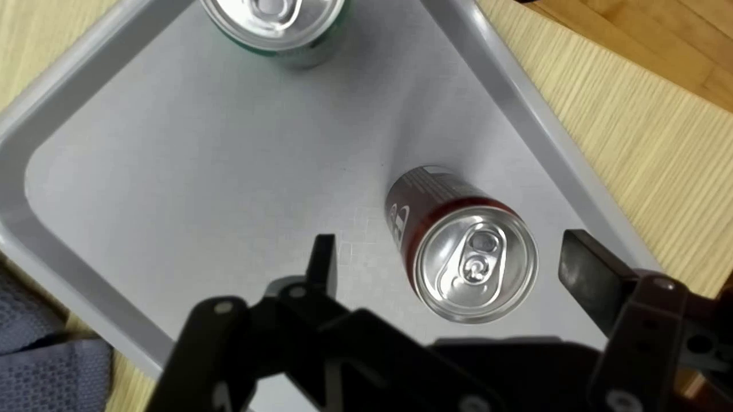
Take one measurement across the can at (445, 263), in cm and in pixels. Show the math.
True span ~ 5.3 cm
Edge pixels: (422, 302), (487, 195)
Span in the image = sqrt((487 - 422)**2 + (302 - 195)**2) = 125 px
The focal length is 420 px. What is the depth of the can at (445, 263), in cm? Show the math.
Distance from the camera = focal length * true span / span in the image = 420 * 5.3 / 125 = 17.8 cm
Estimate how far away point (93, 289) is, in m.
0.265
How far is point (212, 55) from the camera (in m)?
0.246
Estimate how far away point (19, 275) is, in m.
0.267
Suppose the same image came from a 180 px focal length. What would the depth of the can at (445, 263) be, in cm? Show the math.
Distance from the camera = focal length * true span / span in the image = 180 * 5.3 / 125 = 7.6 cm
